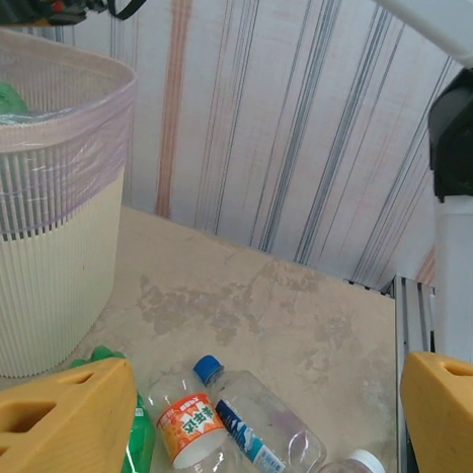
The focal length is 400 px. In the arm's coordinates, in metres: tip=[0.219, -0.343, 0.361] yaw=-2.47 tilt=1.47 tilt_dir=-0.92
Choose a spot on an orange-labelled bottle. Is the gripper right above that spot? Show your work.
Orange-labelled bottle: at (190, 426)
Where the gripper would land: below the image
Error right in the image ~ -0.014 m
Error up in the image ~ 0.151 m
Image right, in the arm's axes = (cos(yaw), sin(yaw)) = (cos(-2.47), sin(-2.47)) = (-0.783, -0.622)
Image up, in the arm's axes = (-sin(yaw), cos(yaw)) = (0.622, -0.783)
Move = error right * image right + error up * image up = -0.014 * (-0.783, -0.622) + 0.151 * (0.622, -0.783) = (0.105, -0.110) m
Goal = tip + move = (0.219, -0.343) + (0.105, -0.110) = (0.324, -0.453) m
Length of the move = sqrt(0.105**2 + (-0.110)**2) = 0.152 m
Lined up (within 0.02 m)? 0.152 >= 0.02, so no
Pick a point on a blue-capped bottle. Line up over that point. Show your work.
Blue-capped bottle: at (255, 432)
Where the gripper would land: below the image
Error right in the image ~ 0.050 m
Error up in the image ~ 0.159 m
Image right, in the arm's axes = (cos(yaw), sin(yaw)) = (cos(-2.47), sin(-2.47)) = (-0.783, -0.622)
Image up, in the arm's axes = (-sin(yaw), cos(yaw)) = (0.622, -0.783)
Move = error right * image right + error up * image up = 0.050 * (-0.783, -0.622) + 0.159 * (0.622, -0.783) = (0.060, -0.156) m
Goal = tip + move = (0.219, -0.343) + (0.060, -0.156) = (0.279, -0.499) m
Length of the move = sqrt(0.060**2 + (-0.156)**2) = 0.167 m
Lined up before the move (within 0.02 m)? 0.167 >= 0.02, so no
